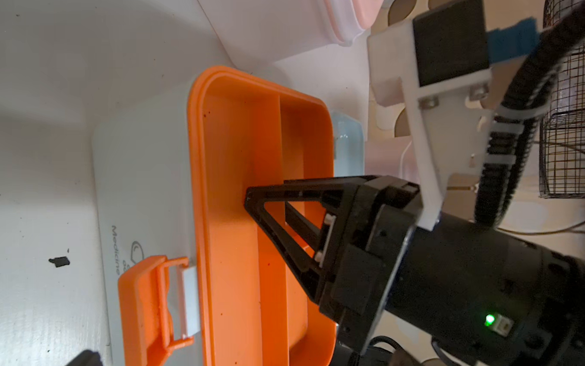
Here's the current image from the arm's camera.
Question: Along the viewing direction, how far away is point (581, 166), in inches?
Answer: 23.6 inches.

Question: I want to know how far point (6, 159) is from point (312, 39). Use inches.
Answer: 10.2 inches.

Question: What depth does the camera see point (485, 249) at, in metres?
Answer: 0.152 metres.

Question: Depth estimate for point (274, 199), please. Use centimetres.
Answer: 20.5 centimetres.

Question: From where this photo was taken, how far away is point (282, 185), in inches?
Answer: 8.1 inches.

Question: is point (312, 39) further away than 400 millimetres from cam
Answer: No.

